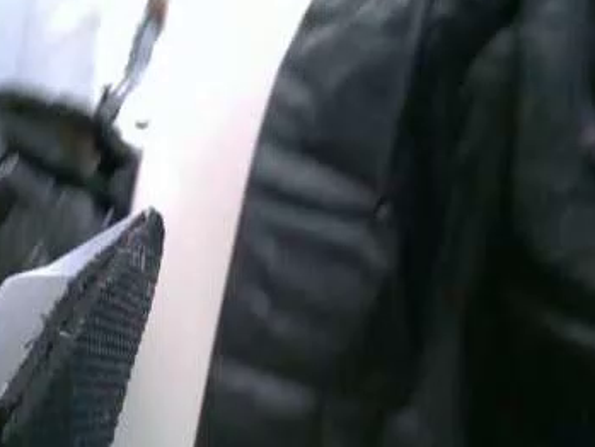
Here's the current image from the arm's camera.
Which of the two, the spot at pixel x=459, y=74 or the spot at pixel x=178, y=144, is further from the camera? That would be the spot at pixel x=178, y=144.
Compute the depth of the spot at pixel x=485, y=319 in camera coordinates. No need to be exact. About 354 mm.
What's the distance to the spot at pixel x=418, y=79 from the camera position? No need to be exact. I'd say 363 mm.
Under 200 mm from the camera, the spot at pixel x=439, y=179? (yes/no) No.
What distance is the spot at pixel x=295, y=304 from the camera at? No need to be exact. Approximately 383 mm.
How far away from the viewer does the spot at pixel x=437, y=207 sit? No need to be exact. That's 374 mm.
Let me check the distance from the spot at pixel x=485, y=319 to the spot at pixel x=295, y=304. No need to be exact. About 126 mm apart.
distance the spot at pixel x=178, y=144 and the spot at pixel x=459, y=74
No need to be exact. Close to 429 mm.
